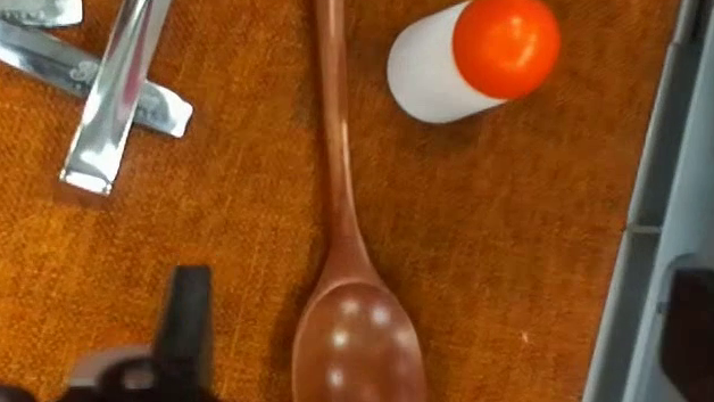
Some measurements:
[request] Give the depth of the brown spoon @ <357, 382> relative to the camera. Report lengths in inches. Just the number.
[reply] 9.9
[request] quick q: the small white container @ <459, 67> farther from cam than point <341, 193>?
[reply] nope
[request] How far from the camera would you say point <526, 213> is? Report lengths in inches. Just the number.
[reply] 11.4
[request] Tell me the distance from the viewpoint to point <588, 115>. Report lengths in inches. Just the number.
[reply] 11.7
[request] I want to know how far point <588, 115> is from point <25, 343>. Report lengths in inches. Just the number.
[reply] 7.9
[request] Say the depth of point <374, 174>. Report lengths in inches. Just the number.
[reply] 10.8
[request] Point <225, 215> is how far from the camera? Report lengths in inches. Just the number.
[reply] 10.2
